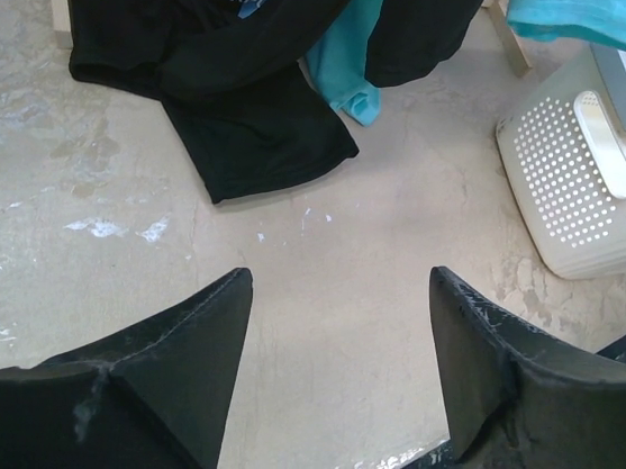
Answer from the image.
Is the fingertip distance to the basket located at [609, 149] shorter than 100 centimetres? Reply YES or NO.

YES

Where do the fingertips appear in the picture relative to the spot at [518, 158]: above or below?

Below

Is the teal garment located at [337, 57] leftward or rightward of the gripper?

Left

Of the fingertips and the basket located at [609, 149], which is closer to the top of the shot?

The basket located at [609, 149]

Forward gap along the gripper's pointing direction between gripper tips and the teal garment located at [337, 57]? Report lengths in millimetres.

346 millimetres

